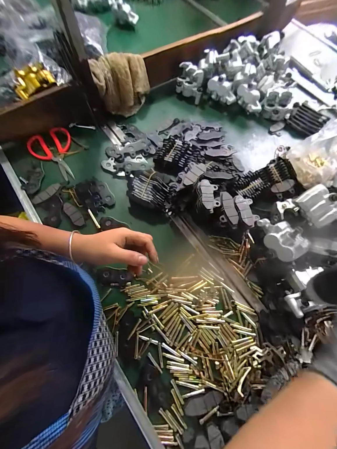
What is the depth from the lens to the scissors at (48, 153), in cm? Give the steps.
Edges: (65, 128), (65, 180)
Actual size across the view: about 13.5 cm
Apparent size = 180 - 128 = 52 px
Focal length: about 200 px
Depth = focal length * actual size / apparent size = 200 * 13.5 / 52 = 51.9 cm
